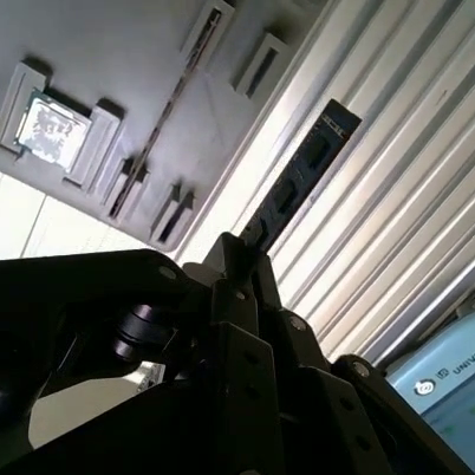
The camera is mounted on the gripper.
Please tell me how long the ram at (299, 171) is. Report lengths in cm. Roughly is fine. Tell me briefly. Answer: At full length, the ram at (299, 171) measures close to 5 cm.
